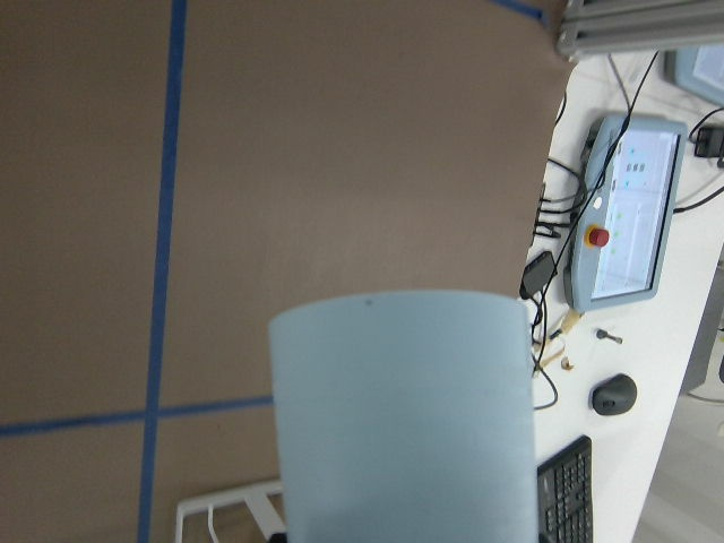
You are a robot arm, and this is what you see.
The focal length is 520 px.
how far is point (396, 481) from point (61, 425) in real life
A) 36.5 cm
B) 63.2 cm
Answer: A)
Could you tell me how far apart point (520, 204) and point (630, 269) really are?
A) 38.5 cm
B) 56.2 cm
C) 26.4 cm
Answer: A)
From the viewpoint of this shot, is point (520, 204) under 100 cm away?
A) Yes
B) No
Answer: A)
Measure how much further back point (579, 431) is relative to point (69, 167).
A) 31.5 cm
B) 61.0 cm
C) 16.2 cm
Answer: B)
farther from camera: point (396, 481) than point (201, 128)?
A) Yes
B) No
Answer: B)
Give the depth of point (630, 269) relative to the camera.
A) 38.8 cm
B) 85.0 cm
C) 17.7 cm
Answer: B)
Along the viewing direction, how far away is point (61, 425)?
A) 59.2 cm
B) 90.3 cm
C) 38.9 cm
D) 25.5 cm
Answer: C)
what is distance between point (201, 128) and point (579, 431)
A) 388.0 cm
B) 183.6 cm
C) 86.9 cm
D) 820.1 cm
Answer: C)
